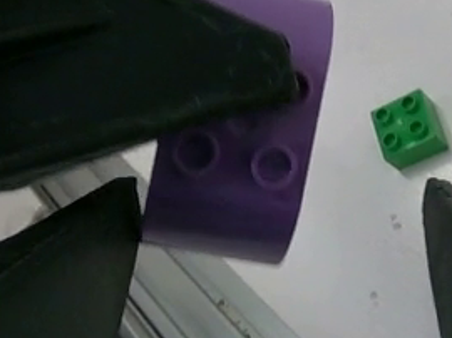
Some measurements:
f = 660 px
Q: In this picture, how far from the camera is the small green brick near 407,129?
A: ~35.0 centimeters
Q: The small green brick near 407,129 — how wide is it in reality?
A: ~3.6 centimeters
